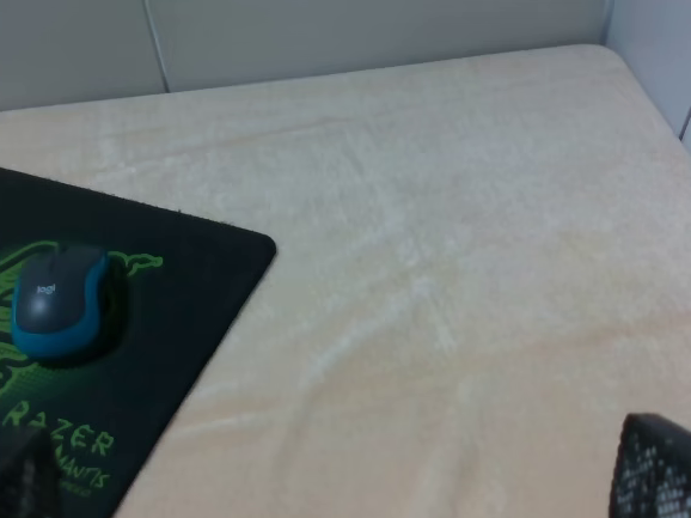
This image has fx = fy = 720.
### lateral offset of the mouse from the gripper fingers?
(a) left: 159 millimetres
(b) right: 159 millimetres
(a) left: 159 millimetres

### how much further does the gripper need to advance to be level with the mouse
(a) 513 millimetres
(b) 317 millimetres
(c) 830 millimetres
(d) 196 millimetres
(b) 317 millimetres

